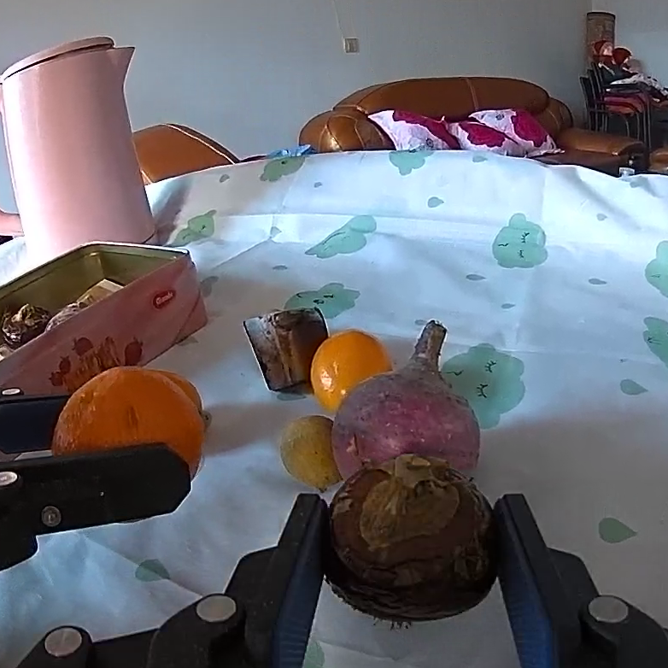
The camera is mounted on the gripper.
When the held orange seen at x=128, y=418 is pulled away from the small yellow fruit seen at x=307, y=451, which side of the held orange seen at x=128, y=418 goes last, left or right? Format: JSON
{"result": "right"}
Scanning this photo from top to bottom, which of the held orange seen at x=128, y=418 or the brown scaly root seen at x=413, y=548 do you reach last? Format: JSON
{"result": "the brown scaly root"}
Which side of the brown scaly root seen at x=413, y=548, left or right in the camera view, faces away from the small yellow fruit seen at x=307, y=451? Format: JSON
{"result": "right"}
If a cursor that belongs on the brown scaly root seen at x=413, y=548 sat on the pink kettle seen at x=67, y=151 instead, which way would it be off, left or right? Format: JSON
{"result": "left"}
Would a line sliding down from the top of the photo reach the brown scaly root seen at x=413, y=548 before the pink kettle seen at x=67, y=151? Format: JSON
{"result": "no"}
